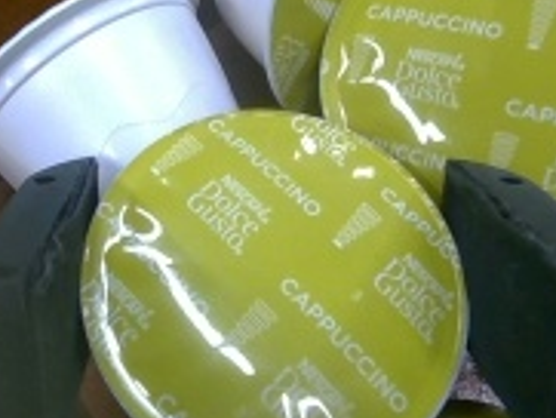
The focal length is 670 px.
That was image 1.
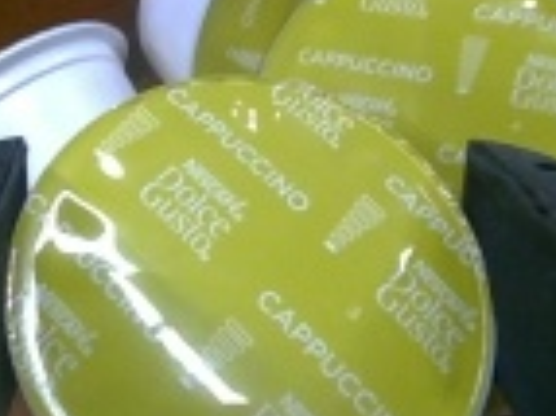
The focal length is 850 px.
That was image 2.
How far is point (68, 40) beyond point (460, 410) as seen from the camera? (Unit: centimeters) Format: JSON {"estimate_cm": 4.8}
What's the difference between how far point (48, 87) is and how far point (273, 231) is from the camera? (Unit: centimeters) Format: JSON {"estimate_cm": 4.2}
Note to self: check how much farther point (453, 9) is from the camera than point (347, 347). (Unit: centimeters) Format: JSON {"estimate_cm": 4.7}
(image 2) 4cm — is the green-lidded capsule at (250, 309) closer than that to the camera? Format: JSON {"estimate": false}
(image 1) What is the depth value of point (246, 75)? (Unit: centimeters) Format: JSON {"estimate_cm": 13.4}
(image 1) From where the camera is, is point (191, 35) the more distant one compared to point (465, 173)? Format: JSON {"estimate": true}
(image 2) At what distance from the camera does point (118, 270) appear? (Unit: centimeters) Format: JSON {"estimate_cm": 8.4}
